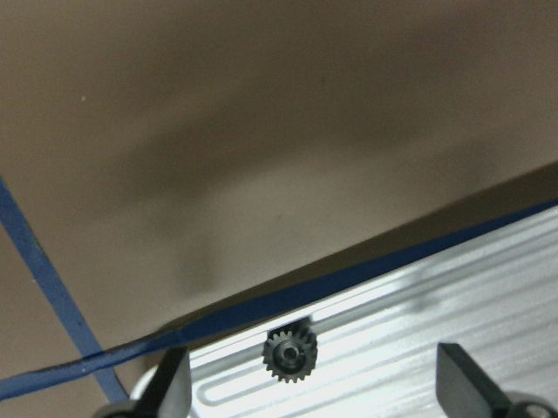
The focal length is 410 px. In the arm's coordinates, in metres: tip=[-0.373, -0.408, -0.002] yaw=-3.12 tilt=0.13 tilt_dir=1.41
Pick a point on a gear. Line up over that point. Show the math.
Gear: pixel (289, 353)
Going straight down, the gripper lands at: (310, 354)
Offset right in the image ≈ -0.008 m
Offset up in the image ≈ -0.001 m
Image right, in the arm's axes = (cos(yaw), sin(yaw)) = (cos(-3.12), sin(-3.12)) = (-1.000, -0.022)
Image up, in the arm's axes = (-sin(yaw), cos(yaw)) = (0.022, -1.000)
Move = offset right × image right + offset up × image up = -0.008 × (-1.000, -0.022) + (-0.001) × (0.022, -1.000) = (0.008, 0.001) m
Goal = tip + move = (-0.373, -0.408) + (0.008, 0.001) = (-0.365, -0.407) m
Distance to move = √(0.008² + 0.001²) = 0.008 m
Lined up before the move (within 0.02 m)? 0.008 < 0.02, so yes
